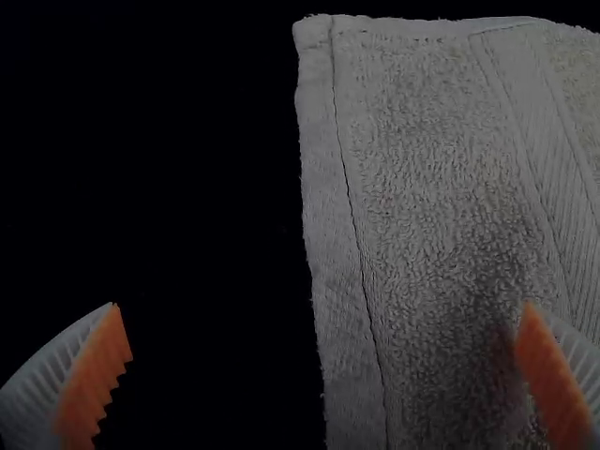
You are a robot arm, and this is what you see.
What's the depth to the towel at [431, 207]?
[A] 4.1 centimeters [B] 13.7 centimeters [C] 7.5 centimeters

[B]

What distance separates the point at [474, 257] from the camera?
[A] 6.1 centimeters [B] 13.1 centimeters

[B]

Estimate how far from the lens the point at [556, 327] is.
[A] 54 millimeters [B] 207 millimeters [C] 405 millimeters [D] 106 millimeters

[D]

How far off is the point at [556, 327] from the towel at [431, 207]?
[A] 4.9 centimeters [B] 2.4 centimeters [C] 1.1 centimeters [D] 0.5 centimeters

[A]

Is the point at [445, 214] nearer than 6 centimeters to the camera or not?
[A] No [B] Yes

[A]

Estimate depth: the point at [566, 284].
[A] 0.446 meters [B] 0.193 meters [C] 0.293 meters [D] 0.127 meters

[D]

